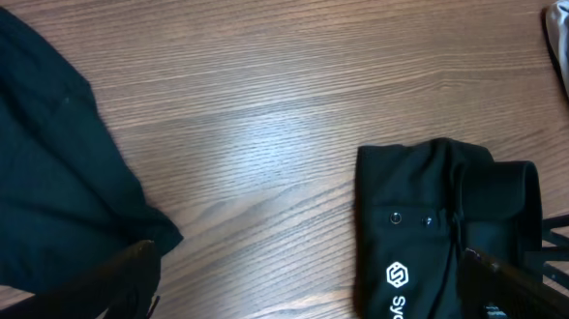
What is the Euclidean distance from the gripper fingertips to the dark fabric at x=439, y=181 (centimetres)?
29.6

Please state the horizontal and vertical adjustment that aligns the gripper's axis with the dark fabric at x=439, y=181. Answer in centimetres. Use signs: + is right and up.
[14.5, -11.7]

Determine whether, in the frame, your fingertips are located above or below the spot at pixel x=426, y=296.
above

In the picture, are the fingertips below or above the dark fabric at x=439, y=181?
below

